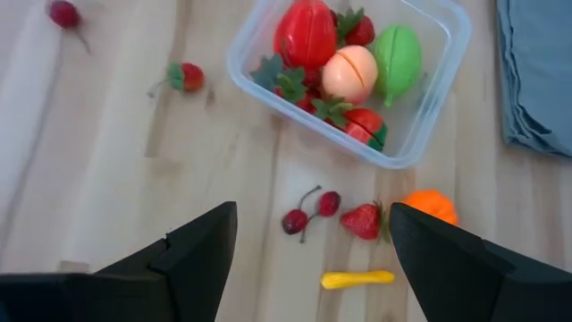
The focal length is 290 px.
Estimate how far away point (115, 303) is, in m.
0.04
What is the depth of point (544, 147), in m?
0.30
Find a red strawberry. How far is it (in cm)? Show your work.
Pixel: (360, 220)
Edges: (340, 221), (380, 221)
Size in the image = 380 - 340 = 40 px
Real size ~ 3.5 cm
Distance from the camera = focal length * real size / size in the image = 290 * 3.5 / 40 = 25.4 cm
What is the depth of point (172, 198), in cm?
25.8
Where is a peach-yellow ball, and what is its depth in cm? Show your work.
Pixel: (350, 68)
Edges: (341, 96), (360, 46)
Size in the image = sqrt((360 - 341)**2 + (96 - 46)**2) = 53 px
Real size ~ 4.5 cm
Distance from the camera = focal length * real size / size in the image = 290 * 4.5 / 53 = 24.6 cm
